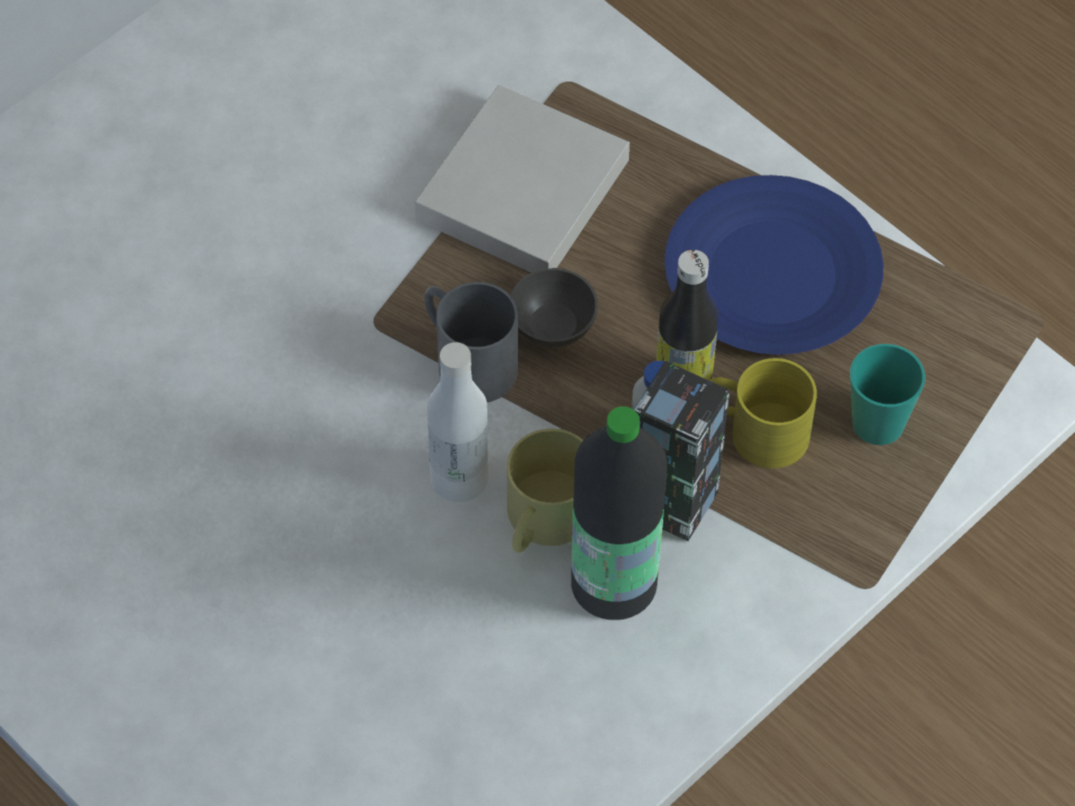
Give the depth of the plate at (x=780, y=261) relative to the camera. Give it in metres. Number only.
3.22
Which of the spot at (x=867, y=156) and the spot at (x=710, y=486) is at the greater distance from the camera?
spot at (x=867, y=156)
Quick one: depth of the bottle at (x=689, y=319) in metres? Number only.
2.99
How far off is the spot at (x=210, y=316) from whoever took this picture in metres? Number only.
3.19
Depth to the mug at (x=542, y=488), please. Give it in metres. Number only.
3.07
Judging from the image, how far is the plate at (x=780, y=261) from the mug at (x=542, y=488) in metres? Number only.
0.39
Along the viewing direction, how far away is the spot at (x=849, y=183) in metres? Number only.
4.43
